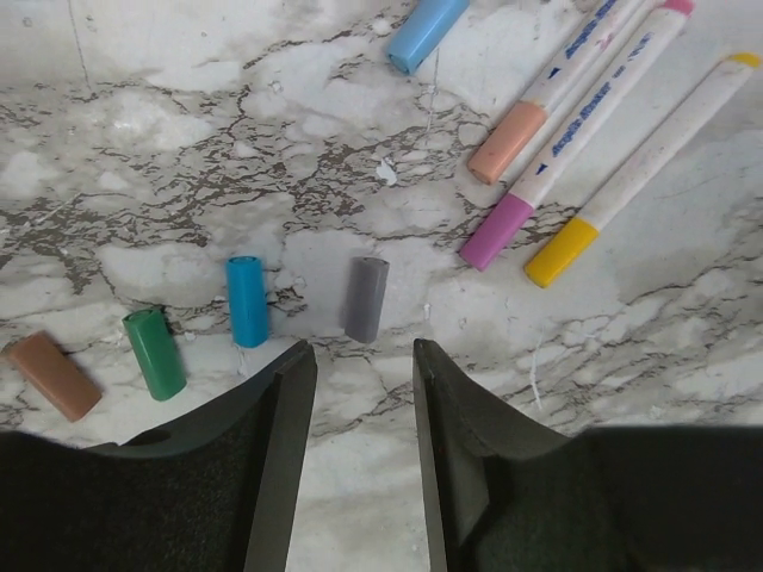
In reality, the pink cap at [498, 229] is 12 mm wide.
